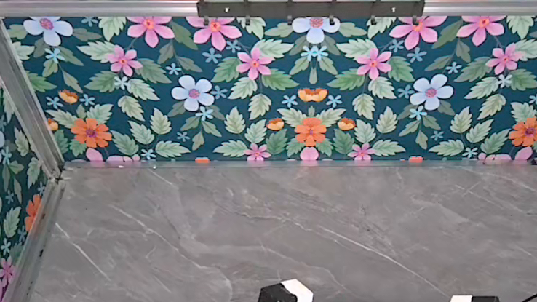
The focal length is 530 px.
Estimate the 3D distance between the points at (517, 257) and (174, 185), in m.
0.743
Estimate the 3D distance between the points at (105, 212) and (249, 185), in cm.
31.9
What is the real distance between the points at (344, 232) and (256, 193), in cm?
21.7
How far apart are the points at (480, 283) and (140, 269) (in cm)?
66.5
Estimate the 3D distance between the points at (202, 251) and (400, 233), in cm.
41.3
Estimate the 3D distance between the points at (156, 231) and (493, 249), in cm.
69.8
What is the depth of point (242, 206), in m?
1.160
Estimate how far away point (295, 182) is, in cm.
120.4
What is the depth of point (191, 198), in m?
1.174
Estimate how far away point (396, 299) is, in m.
1.017
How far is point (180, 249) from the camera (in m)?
1.085
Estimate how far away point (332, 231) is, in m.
1.111
